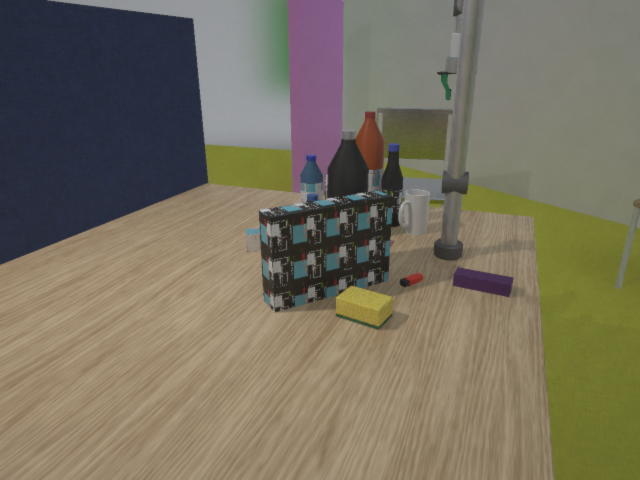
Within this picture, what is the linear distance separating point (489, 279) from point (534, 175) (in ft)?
10.73

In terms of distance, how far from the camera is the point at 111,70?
1.33m

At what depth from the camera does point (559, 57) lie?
348.0 centimetres

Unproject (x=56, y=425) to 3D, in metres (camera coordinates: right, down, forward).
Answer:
(-0.347, 0.244, 0.617)

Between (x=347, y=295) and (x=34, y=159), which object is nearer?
(x=347, y=295)

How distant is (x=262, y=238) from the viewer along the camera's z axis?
0.87 m

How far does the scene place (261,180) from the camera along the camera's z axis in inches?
180.55

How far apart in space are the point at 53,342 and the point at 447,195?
84.7 cm

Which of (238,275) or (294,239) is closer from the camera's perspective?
(294,239)

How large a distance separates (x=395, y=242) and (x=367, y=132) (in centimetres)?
32.4

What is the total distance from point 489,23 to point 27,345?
4175 mm

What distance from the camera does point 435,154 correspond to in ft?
8.58

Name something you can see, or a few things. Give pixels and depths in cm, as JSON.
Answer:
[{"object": "sponge", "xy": [364, 307], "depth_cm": 83.1}, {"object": "box", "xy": [324, 247], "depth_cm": 90.0}]

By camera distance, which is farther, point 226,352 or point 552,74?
point 552,74

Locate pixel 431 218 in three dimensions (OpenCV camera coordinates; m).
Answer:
(0.337, -0.065, 1.413)

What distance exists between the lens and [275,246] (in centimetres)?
84.5

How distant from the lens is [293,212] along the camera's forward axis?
848 millimetres

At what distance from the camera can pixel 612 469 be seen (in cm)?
133.8
